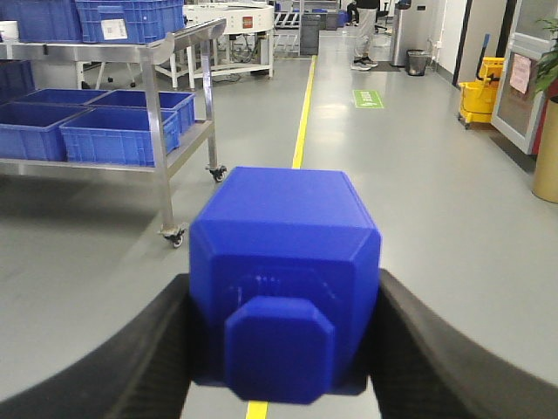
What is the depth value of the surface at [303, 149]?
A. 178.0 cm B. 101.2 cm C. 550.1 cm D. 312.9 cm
D. 312.9 cm
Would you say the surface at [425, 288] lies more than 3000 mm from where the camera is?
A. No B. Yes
A. No
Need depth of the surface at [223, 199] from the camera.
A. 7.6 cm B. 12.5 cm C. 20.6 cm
B. 12.5 cm
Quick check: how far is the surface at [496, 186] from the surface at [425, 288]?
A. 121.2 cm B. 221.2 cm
A. 121.2 cm
